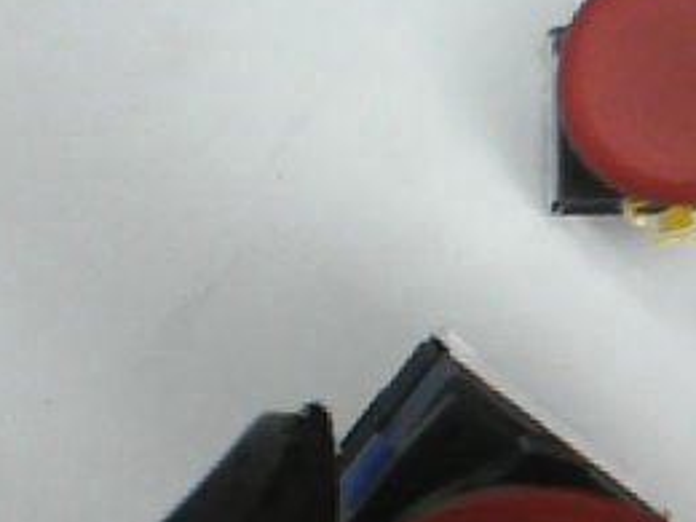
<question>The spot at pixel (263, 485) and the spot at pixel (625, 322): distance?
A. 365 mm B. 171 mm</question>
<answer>B</answer>
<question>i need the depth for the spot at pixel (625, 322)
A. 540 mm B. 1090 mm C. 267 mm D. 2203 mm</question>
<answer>C</answer>
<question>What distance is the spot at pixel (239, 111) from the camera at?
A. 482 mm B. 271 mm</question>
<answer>B</answer>
